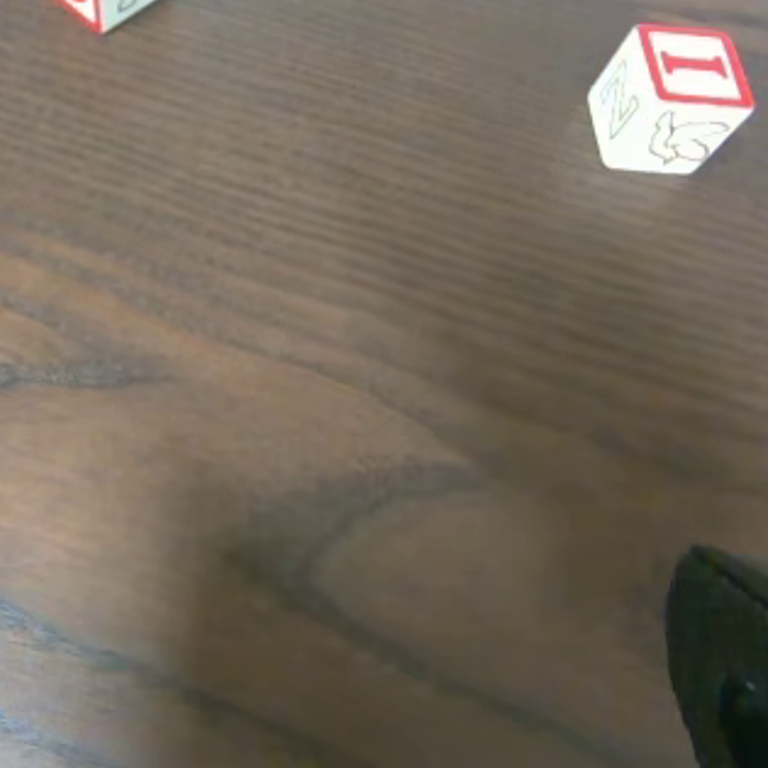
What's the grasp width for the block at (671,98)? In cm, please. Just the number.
4.6
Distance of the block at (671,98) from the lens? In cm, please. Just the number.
21.3
